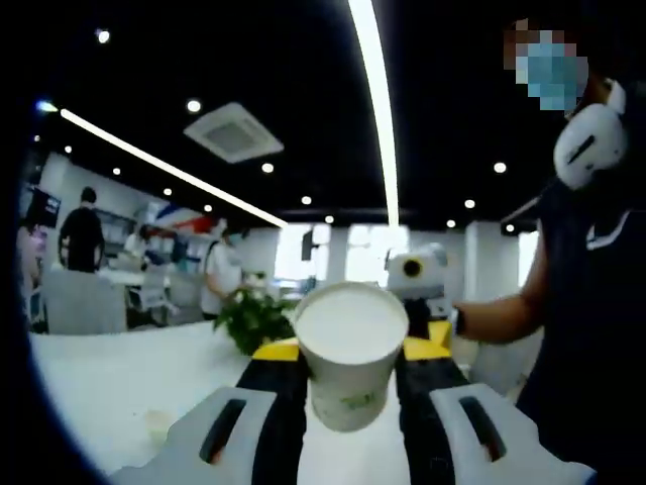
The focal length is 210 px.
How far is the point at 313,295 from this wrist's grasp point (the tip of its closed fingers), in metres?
0.039

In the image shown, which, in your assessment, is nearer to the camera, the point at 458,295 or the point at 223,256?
the point at 223,256

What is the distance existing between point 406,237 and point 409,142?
3.195m

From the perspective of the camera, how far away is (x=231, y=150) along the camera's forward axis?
2161mm

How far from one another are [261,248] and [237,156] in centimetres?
408.0

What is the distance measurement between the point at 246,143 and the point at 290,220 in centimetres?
407.7

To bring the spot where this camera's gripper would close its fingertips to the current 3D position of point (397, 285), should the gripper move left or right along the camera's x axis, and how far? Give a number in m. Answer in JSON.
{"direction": "right", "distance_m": 0.068}

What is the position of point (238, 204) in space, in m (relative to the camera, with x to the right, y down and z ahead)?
(-2.352, -0.976, 4.308)

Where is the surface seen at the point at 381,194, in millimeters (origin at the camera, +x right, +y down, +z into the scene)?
(761, -1124, 4349)

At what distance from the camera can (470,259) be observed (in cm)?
451.8

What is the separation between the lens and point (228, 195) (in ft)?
12.661

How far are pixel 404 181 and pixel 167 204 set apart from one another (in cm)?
543.7

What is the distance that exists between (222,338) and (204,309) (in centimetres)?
63.0

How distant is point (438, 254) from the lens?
26.4 cm

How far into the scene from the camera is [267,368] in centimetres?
8.1

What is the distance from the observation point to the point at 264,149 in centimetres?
219.8

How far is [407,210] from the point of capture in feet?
16.392

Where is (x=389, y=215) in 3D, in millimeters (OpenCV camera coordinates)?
(1017, -748, 4807)

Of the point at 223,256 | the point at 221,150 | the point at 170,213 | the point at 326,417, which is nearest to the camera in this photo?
the point at 326,417

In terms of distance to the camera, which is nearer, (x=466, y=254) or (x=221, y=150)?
(x=221, y=150)

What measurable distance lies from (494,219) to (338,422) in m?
5.655

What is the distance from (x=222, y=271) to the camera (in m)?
1.430

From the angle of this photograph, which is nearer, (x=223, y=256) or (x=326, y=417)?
(x=326, y=417)

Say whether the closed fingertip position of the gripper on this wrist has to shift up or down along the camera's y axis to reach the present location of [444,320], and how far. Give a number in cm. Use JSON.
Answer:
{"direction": "down", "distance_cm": 3.1}

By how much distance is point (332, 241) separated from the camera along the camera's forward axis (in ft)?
19.469

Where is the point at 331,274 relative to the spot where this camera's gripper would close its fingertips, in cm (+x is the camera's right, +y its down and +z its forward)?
(-34.3, 63.9, 563.1)

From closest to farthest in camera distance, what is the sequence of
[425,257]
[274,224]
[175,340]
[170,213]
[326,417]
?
[326,417]
[425,257]
[175,340]
[170,213]
[274,224]
